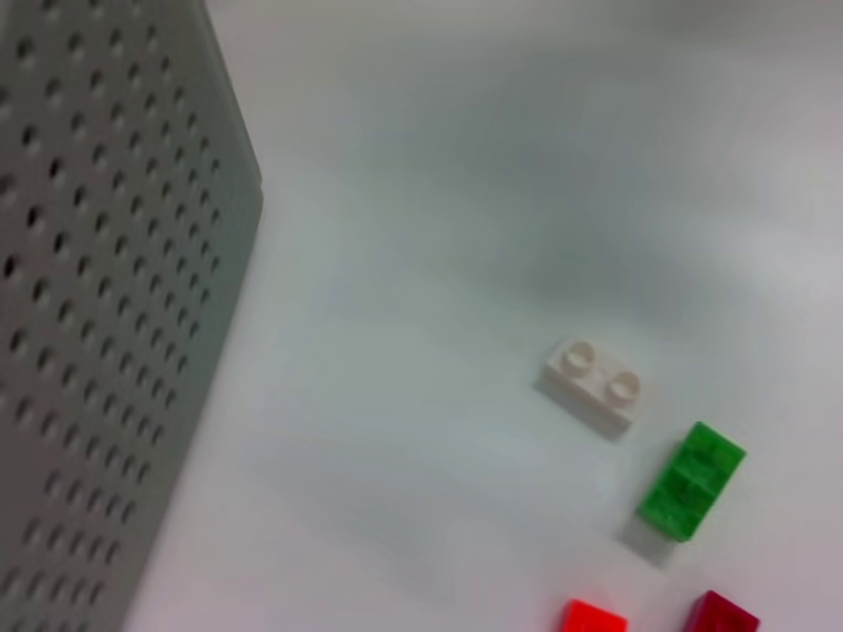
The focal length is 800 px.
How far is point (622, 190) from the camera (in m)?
0.280
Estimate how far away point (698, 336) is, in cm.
25.8
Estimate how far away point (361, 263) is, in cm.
27.3
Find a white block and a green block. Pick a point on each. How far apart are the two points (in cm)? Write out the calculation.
White block: pixel (581, 368), depth ≈ 24.4 cm
Green block: pixel (689, 486), depth ≈ 23.2 cm
Offset in the image plane ≈ 4.4 cm
Depth offset = 24.4 - 23.2 = 1.2 cm
Straight-line distance = √(offset in the image plane² + depth offset²) = √(4.4² + 1.2²) = 4.6 cm
